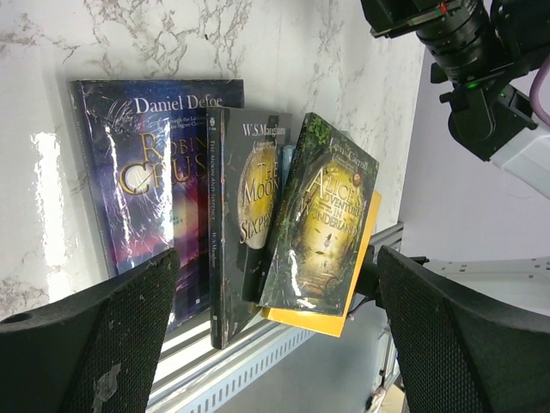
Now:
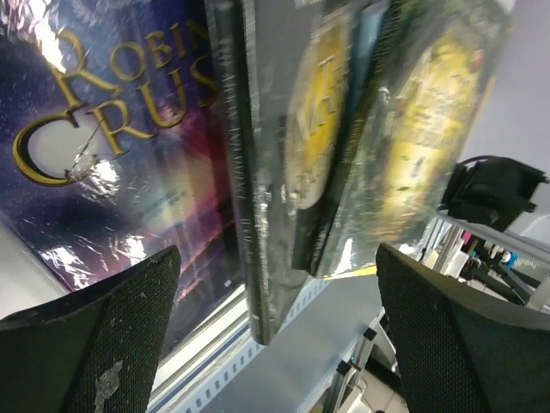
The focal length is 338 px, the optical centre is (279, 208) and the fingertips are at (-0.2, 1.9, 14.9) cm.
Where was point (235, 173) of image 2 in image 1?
[211, 204]
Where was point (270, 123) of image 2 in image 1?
[229, 180]
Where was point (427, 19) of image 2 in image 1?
[318, 152]
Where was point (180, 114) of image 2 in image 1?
[187, 176]
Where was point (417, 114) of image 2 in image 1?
[321, 203]
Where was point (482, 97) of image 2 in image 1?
[368, 203]
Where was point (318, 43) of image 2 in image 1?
[256, 153]
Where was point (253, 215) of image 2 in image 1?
[218, 231]
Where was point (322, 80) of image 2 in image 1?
[260, 173]
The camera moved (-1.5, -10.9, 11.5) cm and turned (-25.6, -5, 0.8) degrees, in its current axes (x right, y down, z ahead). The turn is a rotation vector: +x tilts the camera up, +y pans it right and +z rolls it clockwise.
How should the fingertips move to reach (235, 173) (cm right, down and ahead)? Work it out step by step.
Same point in image 1: (211, 204)
Lens distortion: small
Corrected for the turn = (211, 204) rotated by (25.6, 5, -0.8) degrees = (235, 43)
Disparity in y = 43 − 173 = -130 px
Pixels from centre = 43 − 208 = -165 px
Depth = (focal length × move down − pixels from centre × move ahead) / disparity = (338 × (-10.9) − (-165) × 11.5) / (-130) = (-3684.2 − (-1897.5)) / (-130) = -1786.7 / (-130) = 13.7 cm
Right of the camera = (x − centre x) × depth / focal length = (235 − 279) × 13.7 / 338 = -1.8 cm
Down from the camera = (y − centre y) × depth / focal length = (173 − 208) × 13.7 / 338 = -1.4 cm
Offset = (right, down, depth) − fingertips = (-1.8, -1.4, 13.7) − (-0.2, 1.9, 14.9) = (-1.6, -3.3, -1.2) cm
Is that point where the fingertips would close? no
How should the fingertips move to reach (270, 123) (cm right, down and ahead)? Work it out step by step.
Same point in image 1: (229, 180)
Lens distortion: small
Corrected for the turn = (229, 180) rotated by (25.6, 5, -0.8) degrees = (252, 12)
Disparity in y = 12 − 123 = -111 px
Pixels from centre = 12 − 208 = -196 px
Depth = (focal length × move down − pixels from centre × move ahead) / disparity = (338 × (-10.9) − (-196) × 11.5) / (-111) = (-3684.2 − (-2254)) / (-111) = -1430.2 / (-111) = 12.9 cm
Right of the camera = (x − centre x) × depth / focal length = (270 − 279) × 12.9 / 338 = -0.3 cm
Down from the camera = (y − centre y) × depth / focal length = (123 − 208) × 12.9 / 338 = -3.2 cm
Offset = (right, down, depth) − fingertips = (-0.3, -3.2, 12.9) − (-0.2, 1.9, 14.9) = (-0.1, -5.1, -2.0) cm
Is that point where the fingertips would close? no
